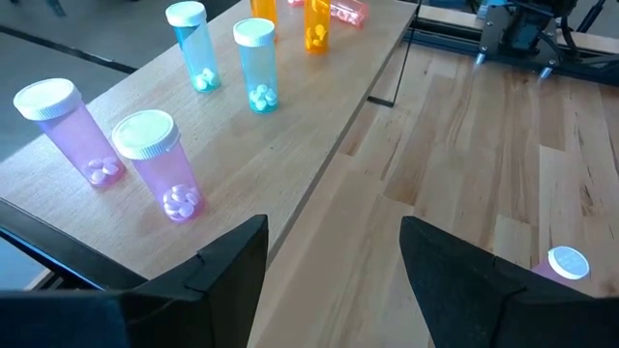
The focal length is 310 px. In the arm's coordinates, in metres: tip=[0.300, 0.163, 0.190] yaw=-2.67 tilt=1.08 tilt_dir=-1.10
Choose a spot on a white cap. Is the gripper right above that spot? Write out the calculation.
White cap: at (145, 134)
Where the gripper would land: below the picture
Error right in the picture ≈ -0.082 m
Error up in the picture ≈ 0.045 m
Picture right, in the arm's axes = (cos(yaw), sin(yaw)) = (cos(-2.67), sin(-2.67)) = (-0.891, -0.454)
Picture up, in the arm's axes = (-sin(yaw), cos(yaw)) = (0.454, -0.891)
Move = error right * picture right + error up * picture up = -0.082 * (-0.891, -0.454) + 0.045 * (0.454, -0.891) = (0.093, -0.003) m
Goal = tip + move = (0.300, 0.163) + (0.093, -0.003) = (0.393, 0.160) m
Length of the move = sqrt(0.093^2 + (-0.003)^2) = 0.093 m
Lined up (within 0.02 m)? 0.093 >= 0.02, so no
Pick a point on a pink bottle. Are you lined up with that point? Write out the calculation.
Pink bottle: at (48, 101)
Where the gripper would land: below the picture
Error right in the picture ≈ -0.138 m
Error up in the picture ≈ 0.069 m
Picture right, in the arm's axes = (cos(yaw), sin(yaw)) = (cos(-2.67), sin(-2.67)) = (-0.891, -0.454)
Picture up, in the arm's axes = (-sin(yaw), cos(yaw)) = (0.454, -0.891)
Move = error right * picture right + error up * picture up = -0.138 * (-0.891, -0.454) + 0.069 * (0.454, -0.891) = (0.154, 0.001) m
Goal = tip + move = (0.300, 0.163) + (0.154, 0.001) = (0.454, 0.164) m
Length of the move = sqrt(0.154^2 + 0.001^2) = 0.154 m
Lined up (within 0.02 m)? 0.154 >= 0.02, so no
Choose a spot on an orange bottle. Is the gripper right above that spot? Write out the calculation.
Orange bottle: at (312, 24)
Where the gripper would land: below the picture
Error right in the picture ≈ -0.009 m
Error up in the picture ≈ 0.228 m
Picture right, in the arm's axes = (cos(yaw), sin(yaw)) = (cos(-2.67), sin(-2.67)) = (-0.891, -0.454)
Picture up, in the arm's axes = (-sin(yaw), cos(yaw)) = (0.454, -0.891)
Move = error right * picture right + error up * picture up = -0.009 * (-0.891, -0.454) + 0.228 * (0.454, -0.891) = (0.112, -0.199) m
Goal = tip + move = (0.300, 0.163) + (0.112, -0.199) = (0.412, -0.036) m
Length of the move = sqrt(0.112^2 + (-0.199)^2) = 0.228 m
Lined up (within 0.02 m)? 0.228 >= 0.02, so no
